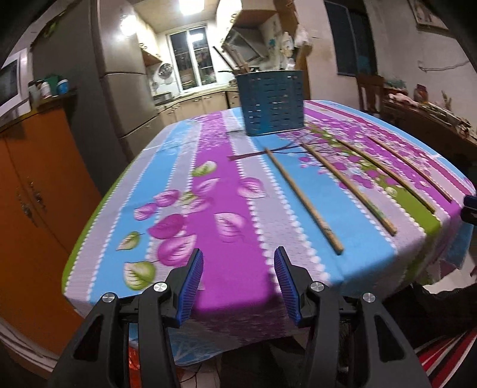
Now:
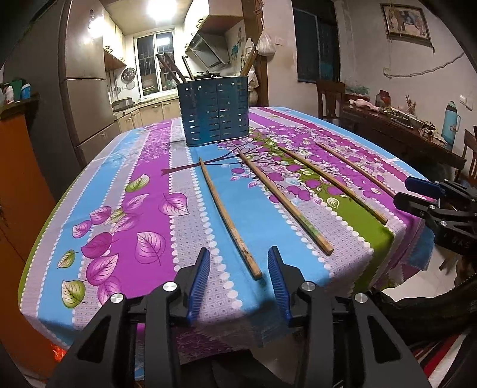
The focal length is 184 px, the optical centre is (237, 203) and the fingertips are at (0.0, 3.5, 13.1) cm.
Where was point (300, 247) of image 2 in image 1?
[369, 228]
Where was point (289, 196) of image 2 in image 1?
[354, 184]
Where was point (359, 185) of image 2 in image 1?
[410, 177]
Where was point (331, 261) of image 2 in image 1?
[396, 241]
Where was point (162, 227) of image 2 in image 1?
[241, 208]
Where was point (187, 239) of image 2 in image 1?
[269, 219]
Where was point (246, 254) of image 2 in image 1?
[329, 232]
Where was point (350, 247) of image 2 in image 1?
[409, 230]
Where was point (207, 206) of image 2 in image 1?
[284, 189]
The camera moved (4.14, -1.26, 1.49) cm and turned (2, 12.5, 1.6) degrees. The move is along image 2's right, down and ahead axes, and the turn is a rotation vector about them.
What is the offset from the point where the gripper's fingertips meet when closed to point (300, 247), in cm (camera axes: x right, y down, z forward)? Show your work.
In image 1: (369, 228)
Lens distortion: large, but it mostly cancels out here
With the camera's turn undone = (369, 228) rotated by (-2, -12.5, -1.6) degrees = (317, 229)
Parallax in y = 229 - 247 = -18 px
Pixels from centre = 229 - 203 = 26 px
Depth = (focal length * move down - pixels from centre * move ahead) / parallax = (184 * (-1.26) - 26 * 1.49) / (-18) = (-231.84 - 38.74) / (-18) = -270.58 / (-18) = 15.0 cm
Right of the camera ~ 5.5 cm
Down from the camera ~ 3.9 cm
Offset = (right, down, depth) - fingertips = (5.5, 3.9, 15.0) - (0.0, 3.5, 13.1) = (5.5, 0.4, 1.9) cm
Between the fingers? no
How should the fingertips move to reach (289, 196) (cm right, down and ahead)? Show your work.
In image 1: (354, 184)
Lens distortion: too large to triangulate
Estimated depth ~ 21.4 cm
Right of the camera = (x - centre x) * depth / focal length = (289 - 237) * 21.4 / 184 = 6.0 cm
Down from the camera = (y - centre y) * depth / focal length = (196 - 203) * 21.4 / 184 = -0.8 cm
Offset = (right, down, depth) - fingertips = (6.0, -0.8, 21.4) - (0.0, 3.5, 13.1) = (6.0, -4.3, 8.3) cm
Between the fingers? no
